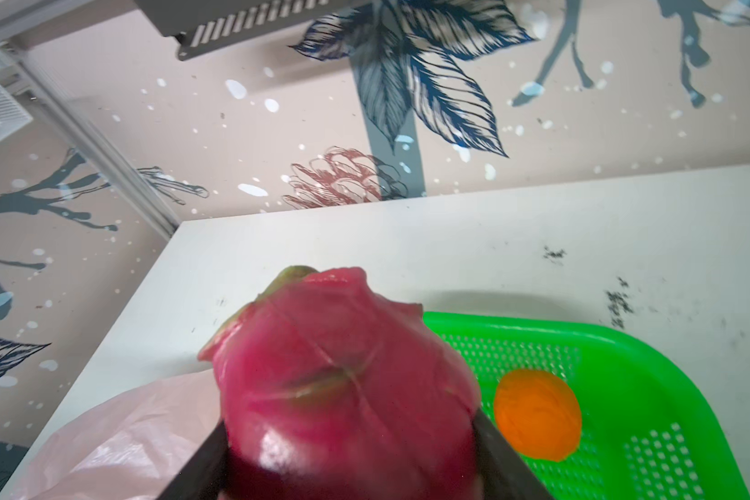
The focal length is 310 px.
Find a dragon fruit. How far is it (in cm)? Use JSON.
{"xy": [350, 395], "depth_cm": 6.9}
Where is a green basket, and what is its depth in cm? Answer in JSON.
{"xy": [652, 469], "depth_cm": 24.6}
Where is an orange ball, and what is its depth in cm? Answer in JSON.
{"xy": [537, 413], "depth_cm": 26.3}
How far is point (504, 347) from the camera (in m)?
0.303
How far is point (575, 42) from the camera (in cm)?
39.3
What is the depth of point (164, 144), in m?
0.621
